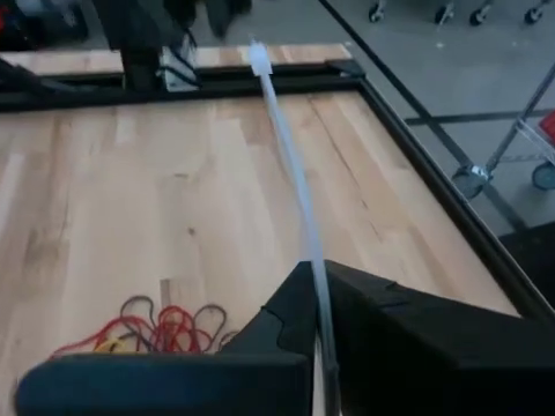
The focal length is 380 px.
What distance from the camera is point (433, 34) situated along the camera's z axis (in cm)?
276.1

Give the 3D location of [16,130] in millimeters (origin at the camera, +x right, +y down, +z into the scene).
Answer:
(-363, -109, 517)

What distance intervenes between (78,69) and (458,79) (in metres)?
2.30

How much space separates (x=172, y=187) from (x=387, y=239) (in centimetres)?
27.0

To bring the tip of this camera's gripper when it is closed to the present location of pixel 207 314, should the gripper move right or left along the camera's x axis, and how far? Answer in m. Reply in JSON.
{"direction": "left", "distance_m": 0.078}

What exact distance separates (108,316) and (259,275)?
0.15 metres

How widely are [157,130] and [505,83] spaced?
98.46 inches

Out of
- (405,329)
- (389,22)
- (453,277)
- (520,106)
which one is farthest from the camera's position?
(389,22)

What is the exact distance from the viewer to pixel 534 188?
64.61 inches

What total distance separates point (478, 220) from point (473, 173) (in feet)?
3.79

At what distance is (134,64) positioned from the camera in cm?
54.9

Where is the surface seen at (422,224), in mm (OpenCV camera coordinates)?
(180, 21, 464)

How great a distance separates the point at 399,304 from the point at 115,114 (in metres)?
0.58

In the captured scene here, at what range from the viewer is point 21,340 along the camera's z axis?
32.6cm

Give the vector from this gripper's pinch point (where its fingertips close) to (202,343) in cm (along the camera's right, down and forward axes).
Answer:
(-7.8, 10.4, 22.9)

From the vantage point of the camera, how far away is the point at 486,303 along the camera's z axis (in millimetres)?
395

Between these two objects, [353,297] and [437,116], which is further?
[437,116]

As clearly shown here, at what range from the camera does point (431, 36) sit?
2.73 meters

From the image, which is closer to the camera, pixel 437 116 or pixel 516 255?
pixel 516 255

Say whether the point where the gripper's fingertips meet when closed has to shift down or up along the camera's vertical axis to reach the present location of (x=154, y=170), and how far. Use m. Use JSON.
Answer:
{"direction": "up", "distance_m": 0.068}

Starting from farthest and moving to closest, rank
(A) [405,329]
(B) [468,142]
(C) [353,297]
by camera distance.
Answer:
(B) [468,142], (C) [353,297], (A) [405,329]

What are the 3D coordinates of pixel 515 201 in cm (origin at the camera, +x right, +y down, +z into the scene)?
(100.5, -2.6, 156.9)

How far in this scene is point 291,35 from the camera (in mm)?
2497

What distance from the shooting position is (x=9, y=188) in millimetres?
443

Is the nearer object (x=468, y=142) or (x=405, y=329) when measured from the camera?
(x=405, y=329)

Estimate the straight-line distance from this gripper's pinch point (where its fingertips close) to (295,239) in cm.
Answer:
32.1

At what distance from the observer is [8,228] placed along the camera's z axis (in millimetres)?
405
